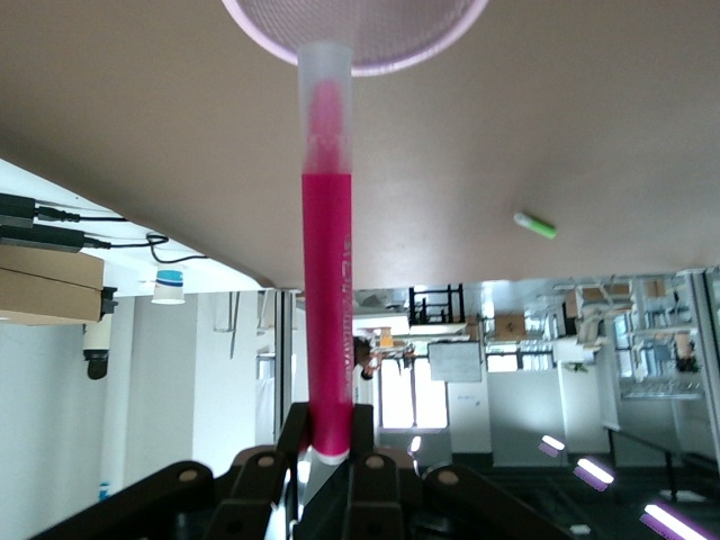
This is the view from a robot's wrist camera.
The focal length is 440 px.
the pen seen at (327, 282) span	13 cm
